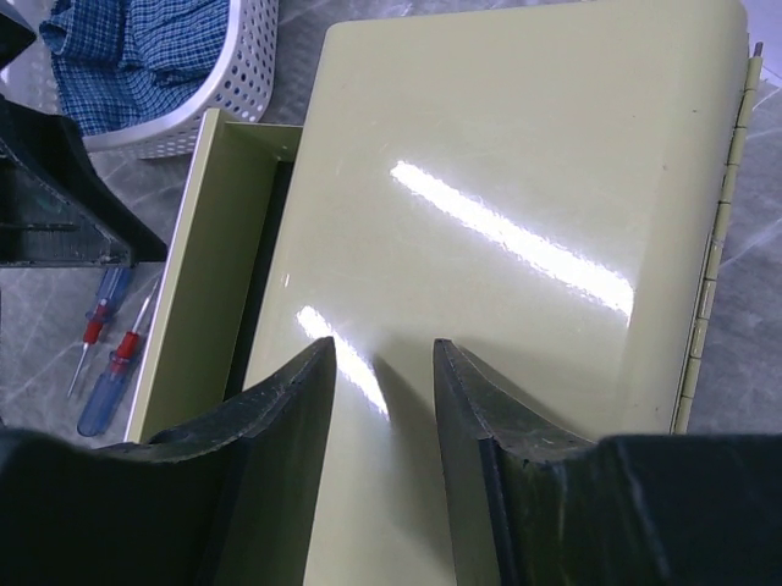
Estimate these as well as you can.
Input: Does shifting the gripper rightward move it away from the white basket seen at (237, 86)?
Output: Yes
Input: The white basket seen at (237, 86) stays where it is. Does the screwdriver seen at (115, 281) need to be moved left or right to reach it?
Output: right
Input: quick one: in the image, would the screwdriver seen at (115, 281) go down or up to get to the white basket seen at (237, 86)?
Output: up
